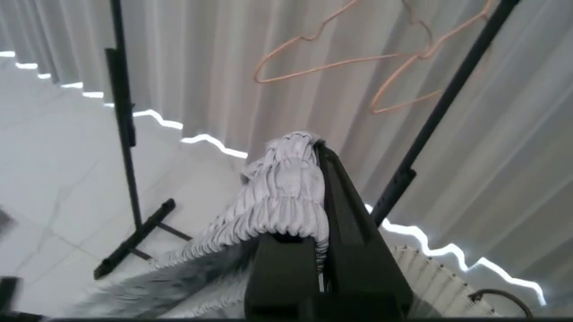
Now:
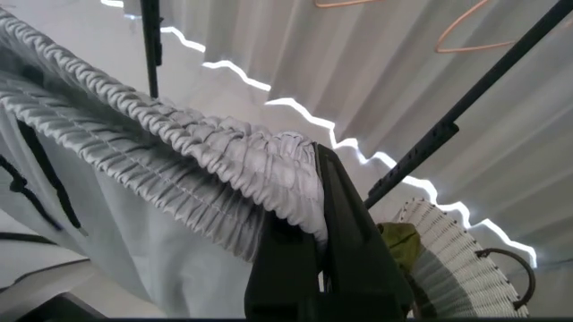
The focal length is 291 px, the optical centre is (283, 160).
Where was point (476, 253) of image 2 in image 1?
[470, 297]
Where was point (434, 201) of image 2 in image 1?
[426, 247]
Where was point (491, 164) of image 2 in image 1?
[470, 201]
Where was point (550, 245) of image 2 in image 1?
[553, 278]
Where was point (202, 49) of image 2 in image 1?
[180, 127]
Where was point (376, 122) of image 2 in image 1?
[353, 175]
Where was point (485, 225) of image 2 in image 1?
[483, 265]
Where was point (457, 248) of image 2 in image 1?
[450, 294]
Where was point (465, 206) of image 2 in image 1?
[458, 247]
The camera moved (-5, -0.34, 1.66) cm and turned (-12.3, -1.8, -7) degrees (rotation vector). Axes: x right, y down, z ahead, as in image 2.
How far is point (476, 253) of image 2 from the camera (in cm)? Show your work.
Match in image 1: (470, 297)
Lens distortion: small
Corrected for the turn = (470, 297) rotated by (12.3, 1.8, 7) degrees = (454, 249)
Shift in x = 454 - 476 = -22 px
Pixels from centre = 454 - 283 = 171 px
Depth = (focal length * move right - pixels from centre * move ahead) / shift = (291 * (-5) - 171 * 1.66) / (-22) = (-1455 - 283.86) / (-22) = -1738.86 / (-22) = 79.0 cm
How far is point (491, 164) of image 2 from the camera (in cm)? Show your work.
Match in image 1: (470, 201)
Lens distortion: small
Corrected for the turn = (470, 201) rotated by (12.3, 1.8, 7) degrees = (477, 162)
Shift in x = 477 - 491 = -14 px
Pixels from centre = 477 - 283 = 194 px
Depth = (focal length * move right - pixels from centre * move ahead) / shift = (291 * (-5) - 194 * 1.66) / (-14) = (-1455 - 322.04) / (-14) = -1777.04 / (-14) = 126.9 cm
